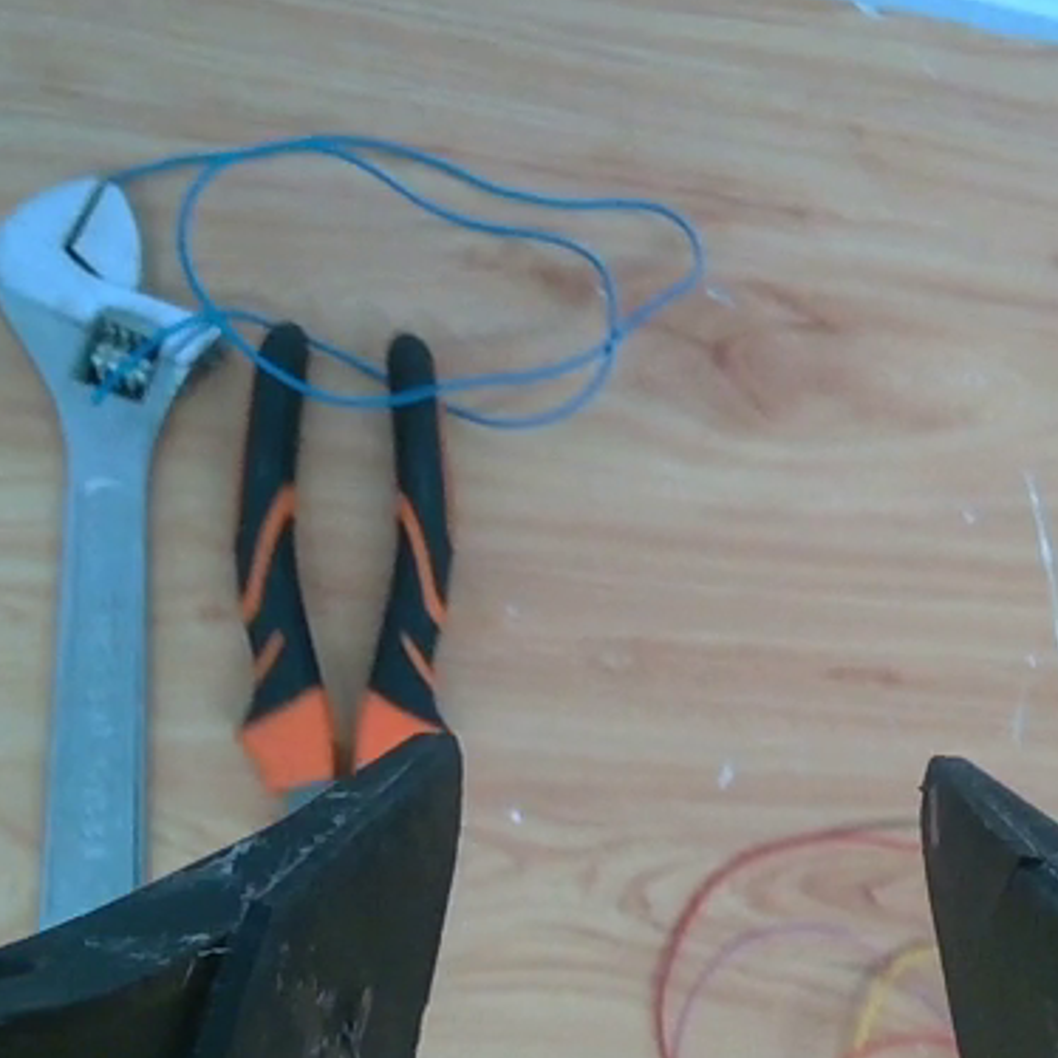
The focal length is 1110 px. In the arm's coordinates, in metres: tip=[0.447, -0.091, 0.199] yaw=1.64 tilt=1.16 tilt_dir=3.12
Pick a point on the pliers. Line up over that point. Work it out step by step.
Pliers: at (287, 734)
Going straight down, the gripper lands at: (555, 863)
Offset right in the picture ≈ -0.074 m
Offset up in the picture ≈ 0.028 m
Picture right, in the arm's axes = (cos(yaw), sin(yaw)) = (cos(1.64), sin(1.64)) = (-0.069, 0.998)
Picture up, in the arm's axes = (-sin(yaw), cos(yaw)) = (-0.998, -0.069)
Move = offset right × picture right + offset up × picture up = -0.074 × (-0.069, 0.998) + 0.028 × (-0.998, -0.069) = (-0.023, -0.076) m
Goal = tip + move = (0.447, -0.091) + (-0.023, -0.076) = (0.424, -0.167) m
Distance to move = √((-0.023)² + (-0.076)²) = 0.079 m
Already lined up (within 0.02 m)? 0.079 ≥ 0.02, so no
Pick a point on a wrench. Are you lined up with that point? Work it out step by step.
Wrench: at (66, 261)
Going straight down, the gripper lands at: (555, 863)
Offset right in the picture ≈ -0.150 m
Offset up in the picture ≈ 0.157 m
Picture right, in the arm's axes = (cos(yaw), sin(yaw)) = (cos(1.64), sin(1.64)) = (-0.069, 0.998)
Picture up, in the arm's axes = (-sin(yaw), cos(yaw)) = (-0.998, -0.069)
Move = offset right × picture right + offset up × picture up = -0.150 × (-0.069, 0.998) + 0.157 × (-0.998, -0.069) = (-0.146, -0.161) m
Goal = tip + move = (0.447, -0.091) + (-0.146, -0.161) = (0.301, -0.252) m
Distance to move = √((-0.146)² + (-0.161)²) = 0.217 m
Lined up (within 0.02 m)? 0.217 ≥ 0.02, so no
